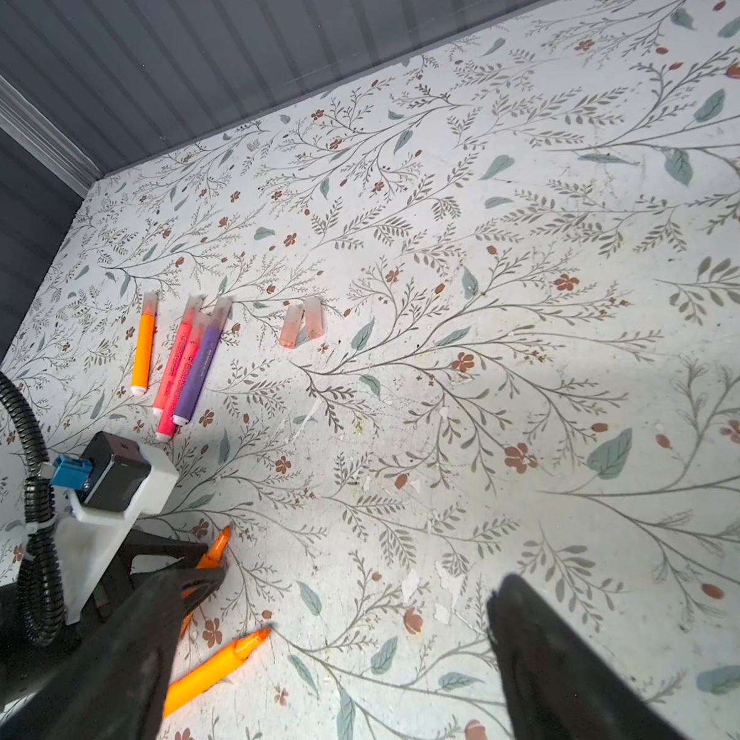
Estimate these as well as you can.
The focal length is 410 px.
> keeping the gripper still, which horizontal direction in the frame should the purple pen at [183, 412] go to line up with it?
right
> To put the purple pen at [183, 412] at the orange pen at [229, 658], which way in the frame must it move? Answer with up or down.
down
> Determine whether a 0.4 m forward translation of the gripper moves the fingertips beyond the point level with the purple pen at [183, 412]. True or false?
true
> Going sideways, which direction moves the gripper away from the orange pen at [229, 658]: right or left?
right
